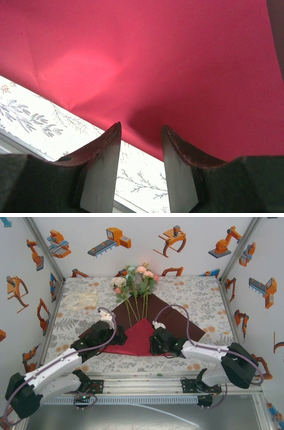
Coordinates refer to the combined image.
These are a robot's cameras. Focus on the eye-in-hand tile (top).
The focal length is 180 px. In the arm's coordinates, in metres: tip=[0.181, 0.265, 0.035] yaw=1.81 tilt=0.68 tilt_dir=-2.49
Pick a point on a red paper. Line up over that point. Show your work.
Red paper: at (155, 57)
Going straight down, the gripper lands at: (147, 121)
Error right in the image ≈ 0.006 m
Error up in the image ≈ 0.058 m
Image right, in the arm's axes = (cos(yaw), sin(yaw)) = (cos(1.81), sin(1.81)) = (-0.237, 0.972)
Image up, in the arm's axes = (-sin(yaw), cos(yaw)) = (-0.972, -0.237)
Move = error right × image right + error up × image up = 0.006 × (-0.237, 0.972) + 0.058 × (-0.972, -0.237) = (-0.058, -0.008) m
Target = tip + move = (0.181, 0.265) + (-0.058, -0.008) = (0.123, 0.257) m
Length of the move = √((-0.058)² + (-0.008)²) = 0.059 m
Already lined up (within 0.02 m)? 0.059 ≥ 0.02, so no
